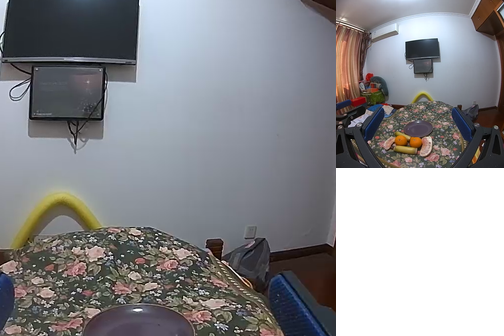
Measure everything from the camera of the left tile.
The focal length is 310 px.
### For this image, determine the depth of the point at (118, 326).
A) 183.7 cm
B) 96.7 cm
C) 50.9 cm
C)

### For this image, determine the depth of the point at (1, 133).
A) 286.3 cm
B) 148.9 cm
B)

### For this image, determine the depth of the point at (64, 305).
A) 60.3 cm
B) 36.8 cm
A)

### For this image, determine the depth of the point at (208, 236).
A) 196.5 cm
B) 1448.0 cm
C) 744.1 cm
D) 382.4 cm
A)

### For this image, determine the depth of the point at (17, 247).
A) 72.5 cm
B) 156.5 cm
B)

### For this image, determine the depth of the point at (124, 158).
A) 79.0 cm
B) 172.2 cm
B)

